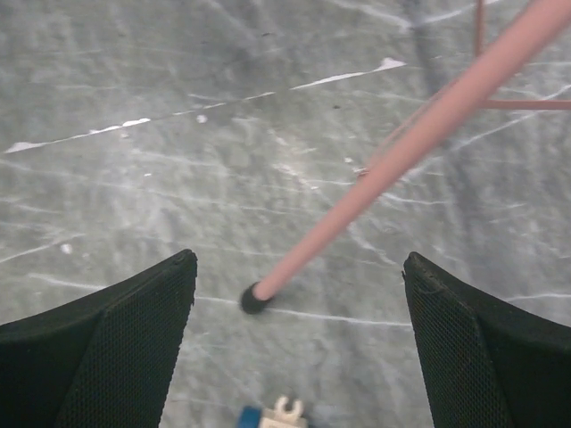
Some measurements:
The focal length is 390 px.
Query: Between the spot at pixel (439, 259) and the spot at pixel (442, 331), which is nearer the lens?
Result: The spot at pixel (442, 331)
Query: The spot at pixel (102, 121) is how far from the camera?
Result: Approximately 315 mm
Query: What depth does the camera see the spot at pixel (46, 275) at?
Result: Approximately 303 mm
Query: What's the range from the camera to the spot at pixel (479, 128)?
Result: Approximately 313 mm
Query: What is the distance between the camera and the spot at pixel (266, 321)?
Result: Approximately 298 mm
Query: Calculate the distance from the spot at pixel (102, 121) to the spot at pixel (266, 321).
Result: Approximately 203 mm
